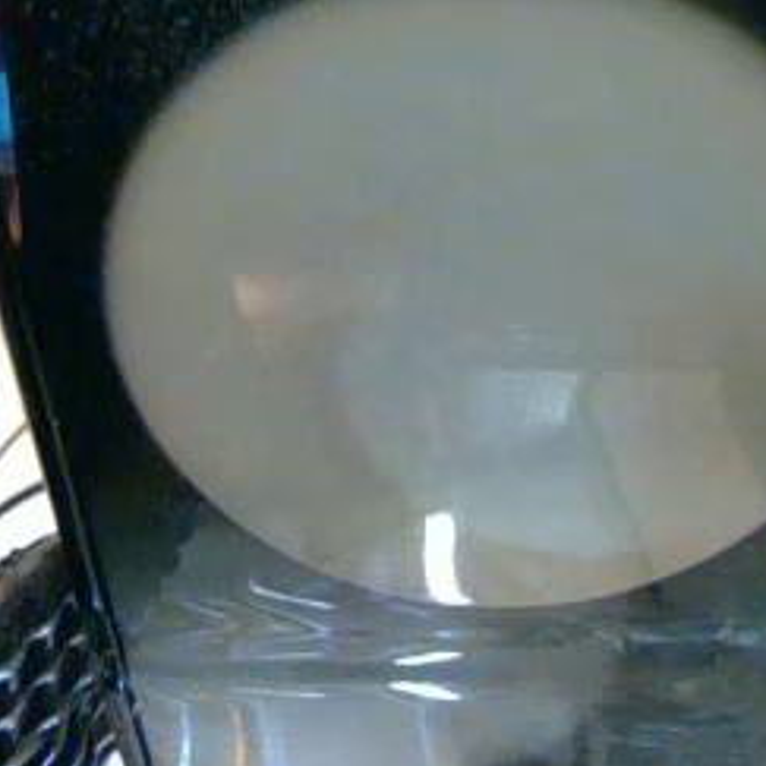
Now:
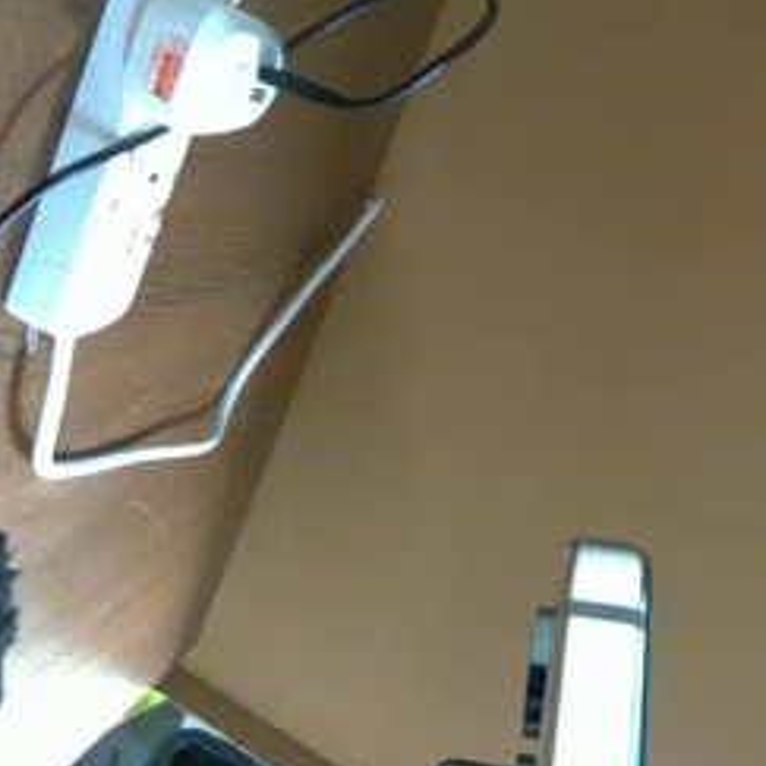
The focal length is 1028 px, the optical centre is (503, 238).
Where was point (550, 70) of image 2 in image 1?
out of view
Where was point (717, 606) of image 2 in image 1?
out of view
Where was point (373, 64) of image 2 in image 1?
out of view
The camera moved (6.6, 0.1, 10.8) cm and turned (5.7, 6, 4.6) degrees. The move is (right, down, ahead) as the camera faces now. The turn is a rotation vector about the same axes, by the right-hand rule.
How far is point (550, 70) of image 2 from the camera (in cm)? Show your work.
Match in image 1: out of view, so can't triangulate
Depth ≈ 77.0 cm
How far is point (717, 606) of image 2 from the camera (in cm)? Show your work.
Match in image 1: out of view, so can't triangulate
Depth ≈ 76.2 cm
